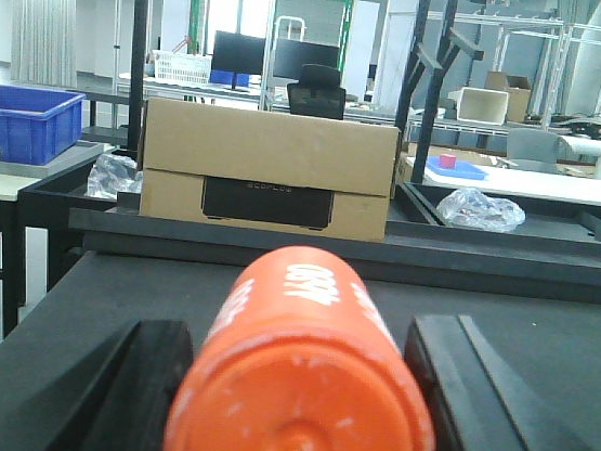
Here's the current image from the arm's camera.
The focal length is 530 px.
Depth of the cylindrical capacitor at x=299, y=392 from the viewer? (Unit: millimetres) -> 85 mm
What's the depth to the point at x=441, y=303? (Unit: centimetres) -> 97 cm
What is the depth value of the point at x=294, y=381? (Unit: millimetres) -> 85 mm
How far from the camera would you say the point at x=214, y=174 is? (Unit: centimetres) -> 96 cm
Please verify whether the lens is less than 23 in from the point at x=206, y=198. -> No
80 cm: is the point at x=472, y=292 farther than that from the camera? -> Yes
